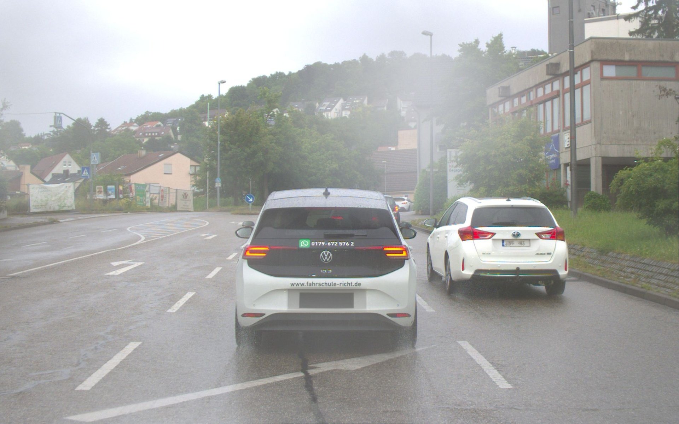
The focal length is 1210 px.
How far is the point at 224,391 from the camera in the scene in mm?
10312

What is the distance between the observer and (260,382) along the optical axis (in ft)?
35.8

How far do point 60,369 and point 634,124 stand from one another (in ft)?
140

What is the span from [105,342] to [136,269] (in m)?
11.0

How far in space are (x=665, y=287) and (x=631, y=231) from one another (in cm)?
719

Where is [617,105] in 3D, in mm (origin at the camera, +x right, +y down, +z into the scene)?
(11592, -4213, 50008)

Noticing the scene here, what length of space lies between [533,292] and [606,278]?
2.36 meters

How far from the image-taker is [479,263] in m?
16.8

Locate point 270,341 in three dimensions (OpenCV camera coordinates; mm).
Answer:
(-599, 1192, 10885)

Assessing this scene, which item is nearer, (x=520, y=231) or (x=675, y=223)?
(x=520, y=231)

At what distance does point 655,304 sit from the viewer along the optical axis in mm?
17053

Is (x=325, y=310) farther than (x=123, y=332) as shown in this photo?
No

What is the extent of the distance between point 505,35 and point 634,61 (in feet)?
67.3

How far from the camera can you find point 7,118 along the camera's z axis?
49804 millimetres

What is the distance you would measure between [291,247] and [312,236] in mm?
211

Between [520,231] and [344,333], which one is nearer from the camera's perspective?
[344,333]

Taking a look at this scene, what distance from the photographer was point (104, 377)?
32.4ft

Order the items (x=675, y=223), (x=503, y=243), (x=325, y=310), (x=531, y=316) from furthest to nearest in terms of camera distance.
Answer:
(x=675, y=223) → (x=503, y=243) → (x=531, y=316) → (x=325, y=310)

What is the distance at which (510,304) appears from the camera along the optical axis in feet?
55.0

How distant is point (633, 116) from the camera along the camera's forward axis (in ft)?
164

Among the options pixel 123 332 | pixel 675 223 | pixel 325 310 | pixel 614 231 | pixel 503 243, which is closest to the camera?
pixel 325 310

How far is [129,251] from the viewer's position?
2985 centimetres

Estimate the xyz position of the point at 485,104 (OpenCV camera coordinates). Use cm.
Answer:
(822, -574, 6741)
